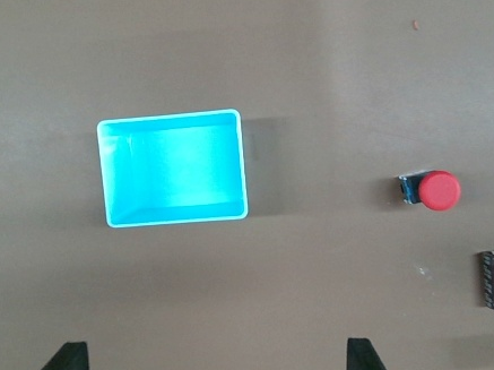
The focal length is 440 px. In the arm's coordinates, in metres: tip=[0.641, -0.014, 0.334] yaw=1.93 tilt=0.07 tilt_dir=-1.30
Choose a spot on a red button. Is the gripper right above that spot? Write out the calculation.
Red button: at (439, 190)
Going straight down, the gripper lands at: (259, 214)
Offset right in the picture ≈ 0.174 m
Offset up in the picture ≈ 0.032 m
Picture right, in the arm's axes = (cos(yaw), sin(yaw)) = (cos(1.93), sin(1.93)) = (-0.352, 0.936)
Picture up, in the arm's axes = (-sin(yaw), cos(yaw)) = (-0.936, -0.352)
Move = offset right × picture right + offset up × picture up = 0.174 × (-0.352, 0.936) + 0.032 × (-0.936, -0.352) = (-0.091, 0.152) m
New position = tip + move = (0.641, -0.014) + (-0.091, 0.152) = (0.550, 0.138) m
Length of the move = √((-0.091)² + 0.152²) = 0.177 m
Lined up (within 0.02 m)? 0.177 ≥ 0.02, so no
